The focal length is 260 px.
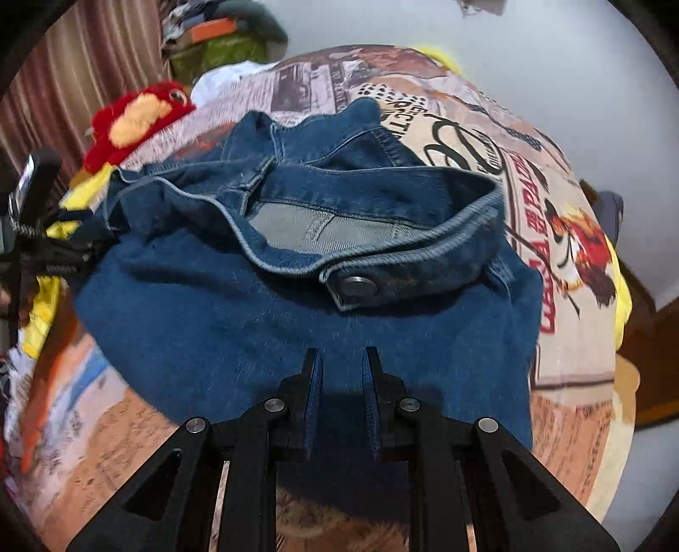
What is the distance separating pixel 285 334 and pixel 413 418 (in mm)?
82

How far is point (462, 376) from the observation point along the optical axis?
12.3 cm

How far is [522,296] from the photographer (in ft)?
0.53

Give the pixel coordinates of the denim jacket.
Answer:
(306, 297)

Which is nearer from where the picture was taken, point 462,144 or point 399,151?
point 399,151

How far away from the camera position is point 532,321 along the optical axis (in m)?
0.15

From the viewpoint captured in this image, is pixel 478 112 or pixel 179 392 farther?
pixel 478 112

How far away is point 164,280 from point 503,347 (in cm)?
22.2

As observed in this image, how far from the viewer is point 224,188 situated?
0.644ft

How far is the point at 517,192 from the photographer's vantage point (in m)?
0.21

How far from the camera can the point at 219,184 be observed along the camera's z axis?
20.4 centimetres

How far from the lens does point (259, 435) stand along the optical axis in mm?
61

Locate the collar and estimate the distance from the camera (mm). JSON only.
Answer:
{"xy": [382, 204], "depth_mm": 170}

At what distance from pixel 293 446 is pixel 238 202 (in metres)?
0.18

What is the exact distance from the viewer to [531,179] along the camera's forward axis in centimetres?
23.7

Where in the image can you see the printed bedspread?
(559,382)

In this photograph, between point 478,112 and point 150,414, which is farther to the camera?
point 478,112

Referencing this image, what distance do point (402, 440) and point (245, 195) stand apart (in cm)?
19.2

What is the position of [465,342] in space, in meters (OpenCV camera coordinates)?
(0.069, 0.031, 0.131)

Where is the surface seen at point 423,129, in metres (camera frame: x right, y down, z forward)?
(0.093, -0.180, 0.249)
